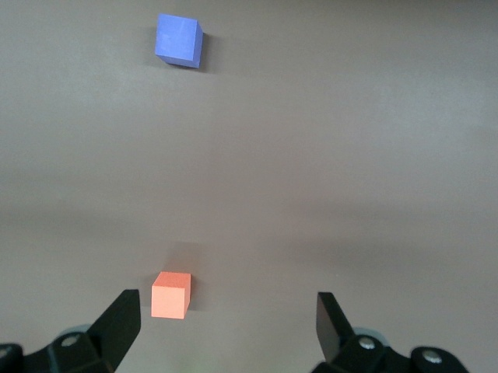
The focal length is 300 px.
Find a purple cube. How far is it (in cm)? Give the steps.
Location: (179, 41)
Opposite edges: (156, 38), (202, 44)
Span in pixels = √((202 − 156)² + (44 − 38)²) = 46 px
Physical span ≈ 7.3 cm
Depth = focal length × physical span ÷ span in pixels = 300 × 7.3 ÷ 46 = 47.6 cm
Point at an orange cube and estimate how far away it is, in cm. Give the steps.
Location: (172, 295)
Opposite edges: (169, 318), (172, 272)
Span in pixels = √((172 − 169)² + (318 − 272)²) = 46 px
Physical span ≈ 8.5 cm
Depth = focal length × physical span ÷ span in pixels = 300 × 8.5 ÷ 46 = 55.4 cm
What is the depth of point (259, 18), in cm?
51.0
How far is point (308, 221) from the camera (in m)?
0.581
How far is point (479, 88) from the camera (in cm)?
53.8
